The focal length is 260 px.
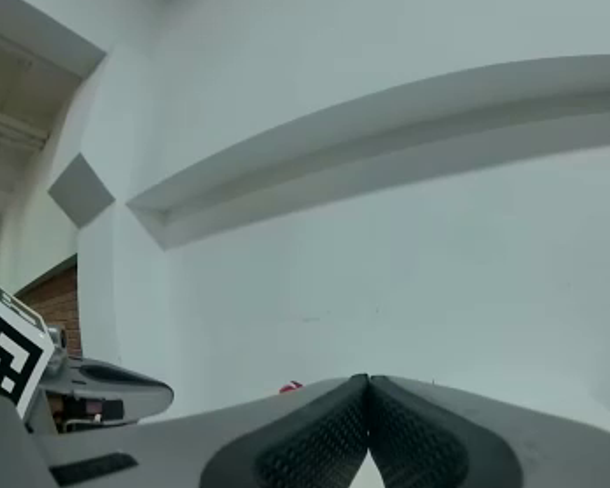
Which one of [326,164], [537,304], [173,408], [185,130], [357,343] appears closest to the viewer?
[537,304]

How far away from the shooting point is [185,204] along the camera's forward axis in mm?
988

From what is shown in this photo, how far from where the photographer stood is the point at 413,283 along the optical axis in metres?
0.568

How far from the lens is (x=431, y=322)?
0.537m

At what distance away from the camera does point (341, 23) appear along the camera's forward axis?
580mm

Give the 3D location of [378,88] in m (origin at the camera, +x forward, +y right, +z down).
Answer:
(0.502, 0.144, -0.333)

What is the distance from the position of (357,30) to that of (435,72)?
0.829 ft

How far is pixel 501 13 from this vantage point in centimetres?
38.6

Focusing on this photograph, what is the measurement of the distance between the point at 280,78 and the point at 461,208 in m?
0.561

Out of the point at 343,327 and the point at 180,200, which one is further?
the point at 180,200

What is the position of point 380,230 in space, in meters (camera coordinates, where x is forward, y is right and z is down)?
(0.624, 0.181, -0.032)

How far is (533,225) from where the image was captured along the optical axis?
0.451 m

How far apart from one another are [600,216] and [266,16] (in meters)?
1.111

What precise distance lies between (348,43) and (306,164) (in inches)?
13.41

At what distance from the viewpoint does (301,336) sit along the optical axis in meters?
0.689

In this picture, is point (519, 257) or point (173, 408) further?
point (173, 408)

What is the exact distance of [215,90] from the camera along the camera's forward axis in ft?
2.483

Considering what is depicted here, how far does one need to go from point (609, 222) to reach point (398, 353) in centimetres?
59.7

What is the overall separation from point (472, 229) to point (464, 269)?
0.312 feet

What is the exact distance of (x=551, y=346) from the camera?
39.9cm

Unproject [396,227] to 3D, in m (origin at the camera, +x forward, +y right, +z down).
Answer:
(0.606, 0.216, -0.040)

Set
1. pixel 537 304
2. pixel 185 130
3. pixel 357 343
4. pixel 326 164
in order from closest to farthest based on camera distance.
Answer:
1. pixel 537 304
2. pixel 357 343
3. pixel 326 164
4. pixel 185 130

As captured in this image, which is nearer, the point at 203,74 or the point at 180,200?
the point at 203,74
